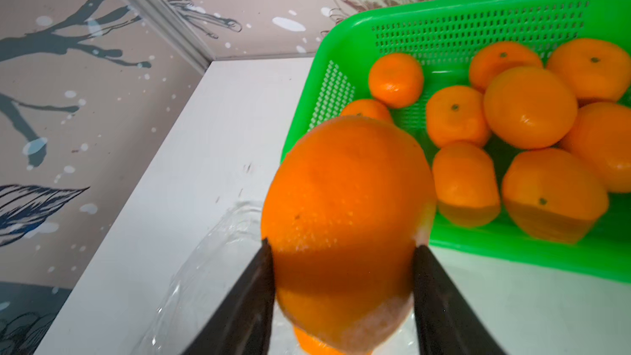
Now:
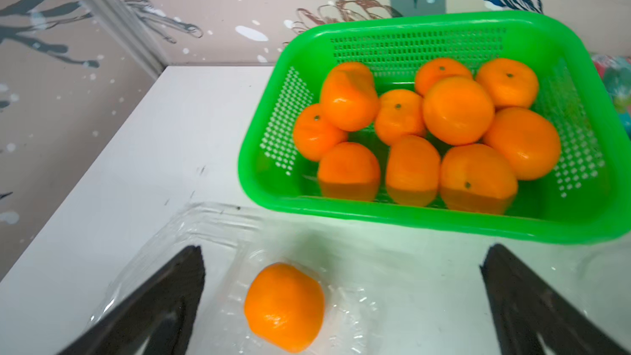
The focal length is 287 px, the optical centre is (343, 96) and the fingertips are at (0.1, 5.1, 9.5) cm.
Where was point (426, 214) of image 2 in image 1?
[492, 241]
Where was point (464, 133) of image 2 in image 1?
[537, 136]
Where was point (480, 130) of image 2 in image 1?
[559, 133]
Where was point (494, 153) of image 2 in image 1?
[576, 161]
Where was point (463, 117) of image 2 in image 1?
[536, 118]
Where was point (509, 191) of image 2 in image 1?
[598, 209]
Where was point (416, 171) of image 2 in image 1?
[477, 184]
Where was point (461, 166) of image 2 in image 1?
[535, 178]
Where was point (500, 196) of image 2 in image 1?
[586, 216]
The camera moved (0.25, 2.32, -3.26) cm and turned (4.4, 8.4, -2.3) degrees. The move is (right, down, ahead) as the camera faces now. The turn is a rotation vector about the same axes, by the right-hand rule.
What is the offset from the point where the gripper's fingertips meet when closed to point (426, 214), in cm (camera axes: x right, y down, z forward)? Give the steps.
In image 1: (492, 241)
Lens distortion: small
Without the rotation = (492, 241) rotated by (-4.4, -8.4, 2.3) degrees = (441, 265)
Parallax in y = 265 - 214 = 51 px
Pixels from centre = 265 - 96 = 169 px
Depth = (focal length · move down - pixels from centre · move ahead) / parallax = (287 · 2.32 - 169 · (-3.26)) / 51 = (665.84 - (-550.94)) / 51 = 1216.78 / 51 = 23.9 cm
Right of the camera ≈ 6.9 cm
Down from the camera ≈ 9.2 cm
Offset = (right, down, depth) - fingertips = (6.9, 9.2, 23.9) - (0.1, 5.1, 9.5) = (6.8, 4.1, 14.4) cm
Between the fingers? no
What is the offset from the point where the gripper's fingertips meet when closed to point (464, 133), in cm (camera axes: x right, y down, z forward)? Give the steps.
In image 1: (537, 136)
Lens distortion: small
Without the rotation = (537, 136) rotated by (-4.4, -8.4, 2.3) degrees = (481, 161)
Parallax in y = 161 - 133 = 28 px
Pixels from centre = 161 - 96 = 65 px
Depth = (focal length · move down - pixels from centre · move ahead) / parallax = (287 · 2.32 - 65 · (-3.26)) / 28 = (665.84 - (-211.9)) / 28 = 877.74 / 28 = 31.3 cm
Right of the camera ≈ 13.2 cm
Down from the camera ≈ 3.8 cm
Offset = (right, down, depth) - fingertips = (13.2, 3.8, 31.3) - (0.1, 5.1, 9.5) = (13.1, -1.3, 21.8) cm
Between the fingers? no
